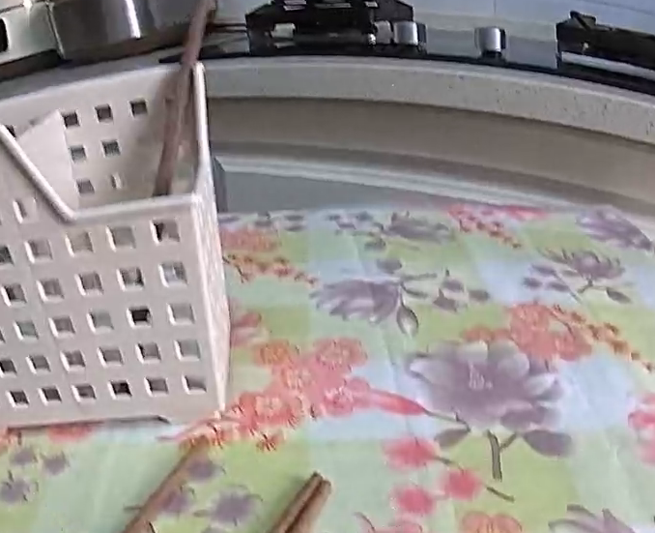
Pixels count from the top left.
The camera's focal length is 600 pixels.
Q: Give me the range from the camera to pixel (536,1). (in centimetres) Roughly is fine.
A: 103 cm.
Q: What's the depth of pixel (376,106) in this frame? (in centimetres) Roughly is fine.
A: 66 cm.
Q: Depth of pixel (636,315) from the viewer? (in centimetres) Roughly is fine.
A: 35 cm.
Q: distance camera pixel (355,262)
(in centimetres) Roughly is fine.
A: 41 cm.
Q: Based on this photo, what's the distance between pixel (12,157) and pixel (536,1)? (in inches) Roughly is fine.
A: 43 in.
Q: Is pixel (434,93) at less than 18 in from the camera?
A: No.
